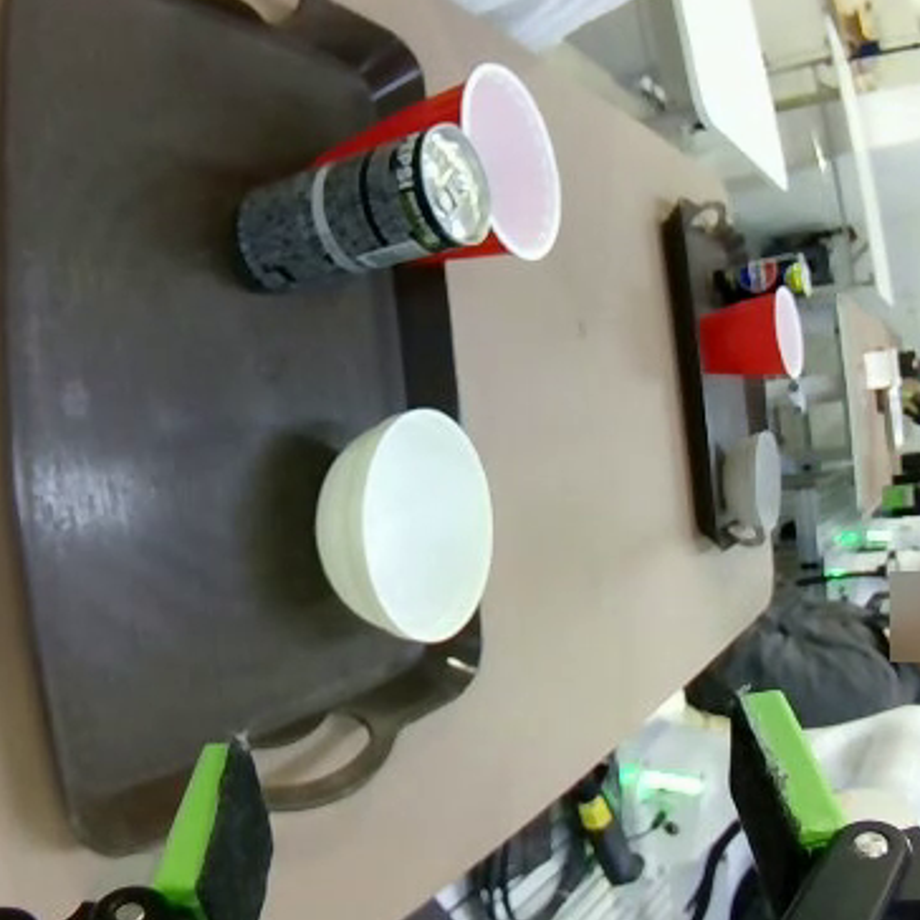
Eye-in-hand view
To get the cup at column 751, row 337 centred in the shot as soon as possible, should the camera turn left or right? right
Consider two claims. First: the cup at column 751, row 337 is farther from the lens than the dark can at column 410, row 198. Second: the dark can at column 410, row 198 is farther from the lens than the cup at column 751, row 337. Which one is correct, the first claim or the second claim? the first claim
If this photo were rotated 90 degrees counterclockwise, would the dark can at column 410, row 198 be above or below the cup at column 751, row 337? below
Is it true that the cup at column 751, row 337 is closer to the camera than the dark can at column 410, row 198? no
